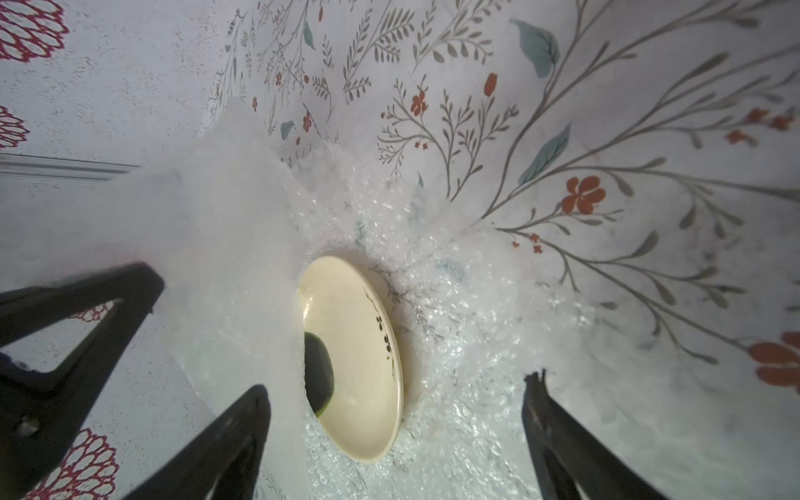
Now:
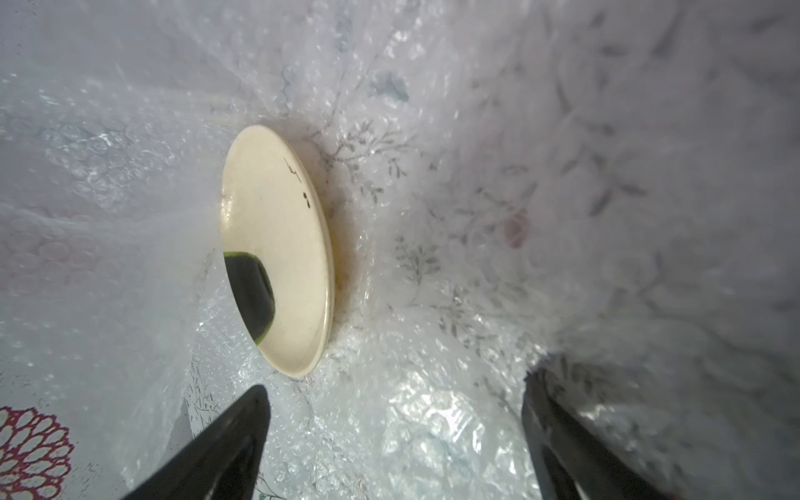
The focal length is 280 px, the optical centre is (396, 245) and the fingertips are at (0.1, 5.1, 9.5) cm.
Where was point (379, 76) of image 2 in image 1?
[445, 259]
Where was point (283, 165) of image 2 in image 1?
[360, 290]
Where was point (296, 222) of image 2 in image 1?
[366, 335]
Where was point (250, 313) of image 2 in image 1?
[311, 387]
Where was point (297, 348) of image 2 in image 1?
[361, 436]
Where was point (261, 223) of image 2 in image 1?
[328, 317]
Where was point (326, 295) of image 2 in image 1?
[395, 407]
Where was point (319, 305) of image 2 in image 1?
[382, 408]
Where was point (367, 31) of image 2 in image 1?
[438, 223]
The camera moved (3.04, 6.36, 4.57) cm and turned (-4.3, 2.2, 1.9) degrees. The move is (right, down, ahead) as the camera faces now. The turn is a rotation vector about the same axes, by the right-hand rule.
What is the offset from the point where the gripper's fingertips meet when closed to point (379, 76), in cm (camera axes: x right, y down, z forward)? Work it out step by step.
Same point in image 1: (445, 259)
Lens distortion: small, but non-square pixels can throw off triangulation
Depth by eye: about 12.3 cm
Right of the camera: about -0.7 cm
Down from the camera: about -6.9 cm
From the fingertips = (right, down, depth) - fingertips = (-0.7, -6.9, 12.3) - (0.1, 5.1, 9.5) = (-0.8, -12.0, 2.8) cm
Would the fingertips close on that exact spot? no
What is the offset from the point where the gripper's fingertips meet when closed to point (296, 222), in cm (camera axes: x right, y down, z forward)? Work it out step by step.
Same point in image 1: (366, 335)
Lens distortion: small, but non-square pixels can throw off triangulation
Depth by eye: about 17.5 cm
Right of the camera = (x - centre x) * depth / focal length = (296 - 396) * 17.5 / 280 = -6.2 cm
Down from the camera = (y - centre y) * depth / focal length = (222 - 245) * 17.5 / 280 = -1.4 cm
From the fingertips = (right, down, depth) - fingertips = (-6.2, -1.4, 17.5) - (0.1, 5.1, 9.5) = (-6.3, -6.5, 8.0) cm
Would the fingertips close on that exact spot? no
